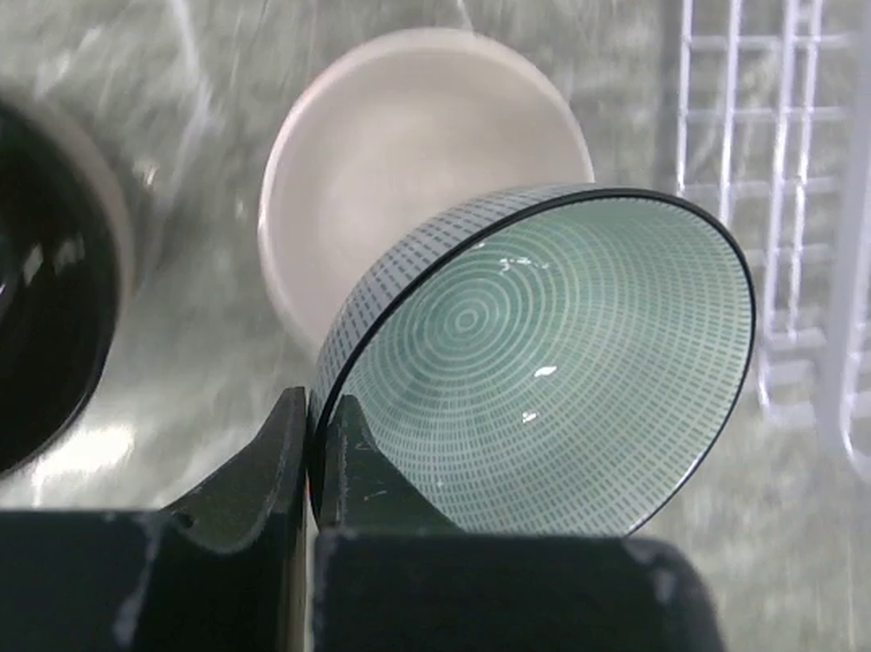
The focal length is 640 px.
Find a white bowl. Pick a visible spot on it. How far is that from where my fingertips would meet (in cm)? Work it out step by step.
Where the fingertips would meet: at (327, 406), depth ≈ 14.9 cm
White bowl: at (428, 120), depth ≈ 26.0 cm
Forward = object depth - fingertip depth = 26.0 - 14.9 = 11.1 cm
Right of the fingertips ≈ 3.7 cm
Down from the fingertips ≈ -10.4 cm
Total distance = √(forward² + right² + down²) = √(11.1² + 3.7² + (-10.4)²) = 15.7 cm
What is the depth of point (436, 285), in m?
0.17
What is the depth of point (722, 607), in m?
0.36
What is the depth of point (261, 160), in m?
0.25
